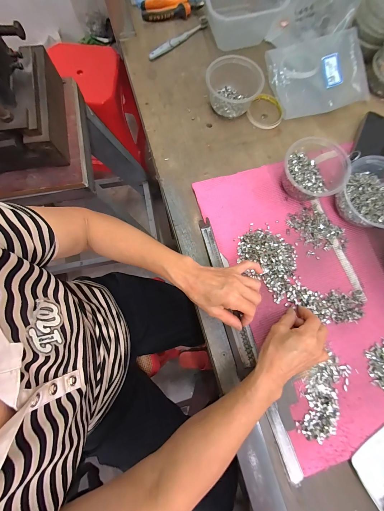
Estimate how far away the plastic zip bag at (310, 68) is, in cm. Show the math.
Edge pixels: (270, 88), (363, 63)
Actual size parallel to the image plane ≈ 21.6 cm
Size in pixels = √((363 − 270)² + (88 − 63)²) = 96 px
Focal length ≈ 210 px
Depth = focal length × actual size / size in pixels = 210 × 21.6 / 96 = 47.2 cm
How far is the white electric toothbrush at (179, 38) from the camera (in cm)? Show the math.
Edge pixels: (149, 59), (207, 20)
Actual size parallel to the image plane ≈ 16.7 cm
Size in pixels = √((207 − 149)² + (59 − 20)²) = 70 px
Depth = focal length × actual size / size in pixels = 210 × 16.7 / 70 = 50.1 cm
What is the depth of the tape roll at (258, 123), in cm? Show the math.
Edge pixels: (246, 113), (282, 113)
Actual size parallel to the image plane ≈ 8.2 cm
Size in pixels = 282 − 246 = 36 px
Depth = focal length × actual size / size in pixels = 210 × 8.2 / 36 = 47.8 cm
